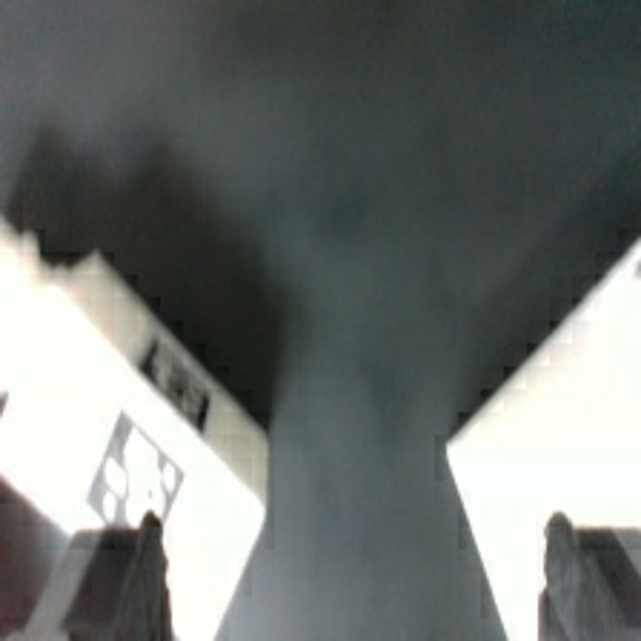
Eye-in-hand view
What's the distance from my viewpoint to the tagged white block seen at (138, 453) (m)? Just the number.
0.115
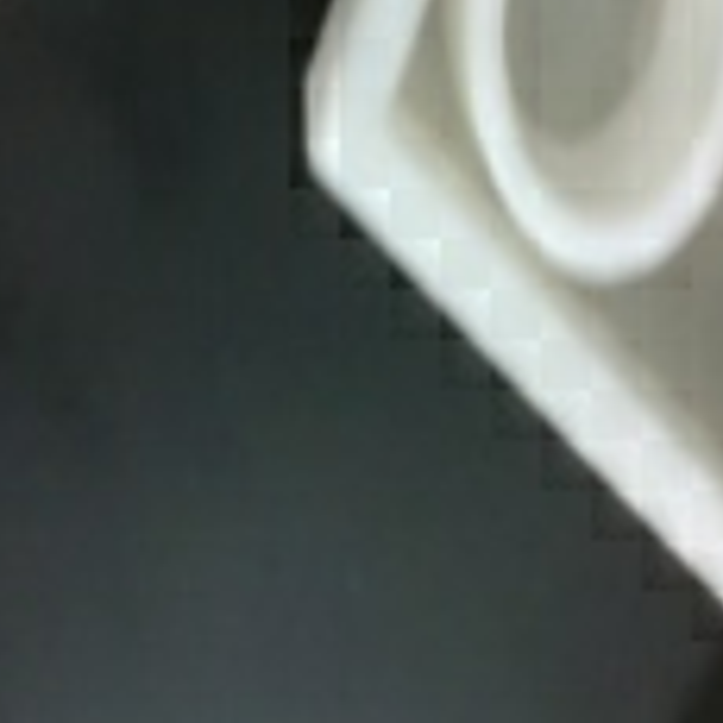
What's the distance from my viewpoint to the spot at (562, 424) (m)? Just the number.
0.117
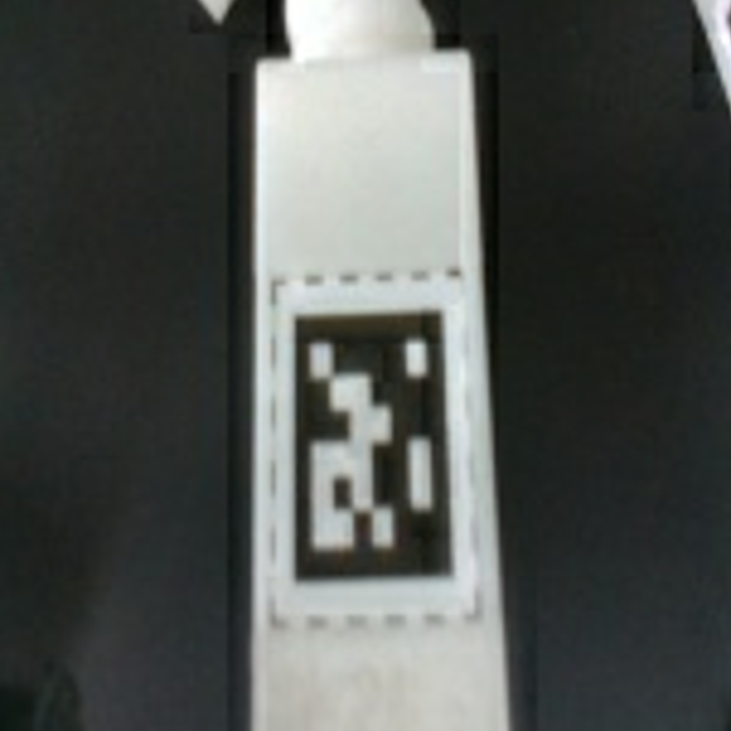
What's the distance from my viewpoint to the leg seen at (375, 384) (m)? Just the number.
0.098
